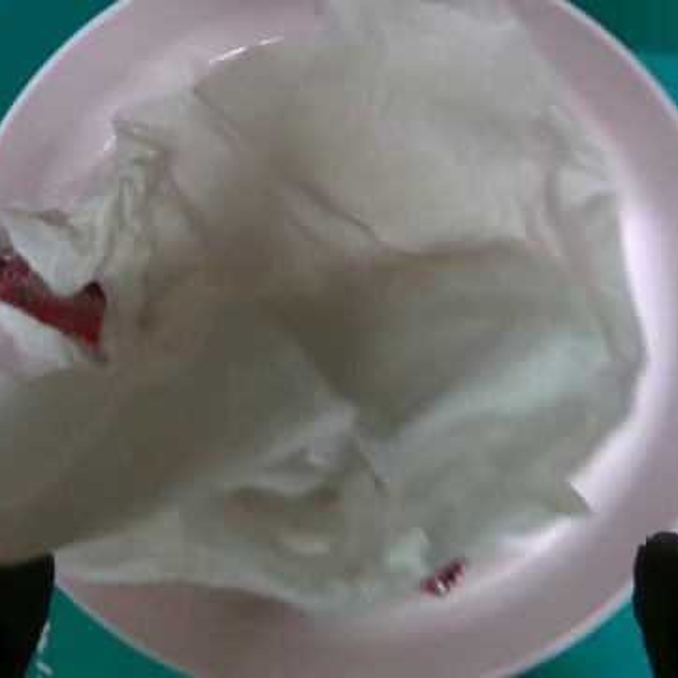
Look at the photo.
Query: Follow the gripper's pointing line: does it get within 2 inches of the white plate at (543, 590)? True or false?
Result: False
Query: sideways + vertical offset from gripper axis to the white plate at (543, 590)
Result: 2.1 inches right, 2.3 inches down
